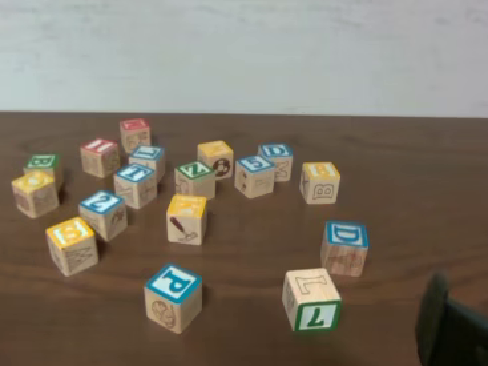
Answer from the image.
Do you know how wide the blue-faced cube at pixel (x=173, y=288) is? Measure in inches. 1.6 in
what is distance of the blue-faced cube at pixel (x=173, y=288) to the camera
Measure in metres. 0.288 m
